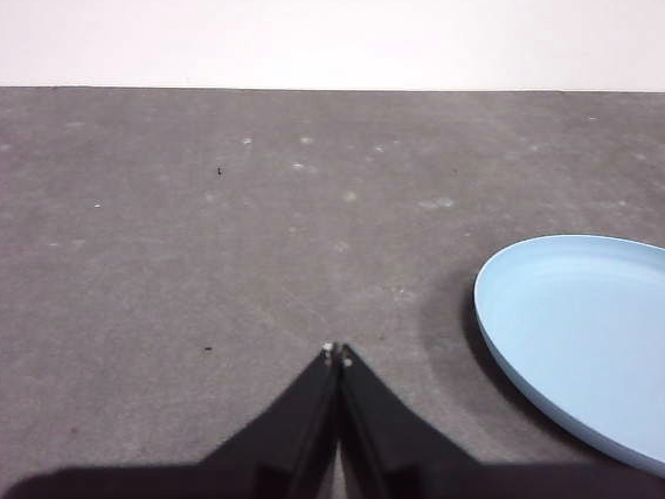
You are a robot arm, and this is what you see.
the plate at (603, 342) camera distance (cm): 31
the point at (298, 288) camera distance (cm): 35
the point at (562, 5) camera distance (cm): 75
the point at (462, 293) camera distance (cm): 36
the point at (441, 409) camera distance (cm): 27
